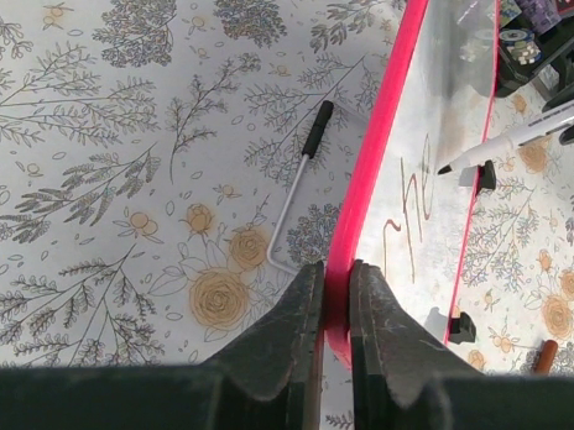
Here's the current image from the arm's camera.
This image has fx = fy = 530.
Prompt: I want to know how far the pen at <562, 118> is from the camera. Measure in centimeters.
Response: 23.8

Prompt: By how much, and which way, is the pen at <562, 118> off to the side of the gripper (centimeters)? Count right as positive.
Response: 9.7

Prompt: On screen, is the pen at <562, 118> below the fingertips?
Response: no

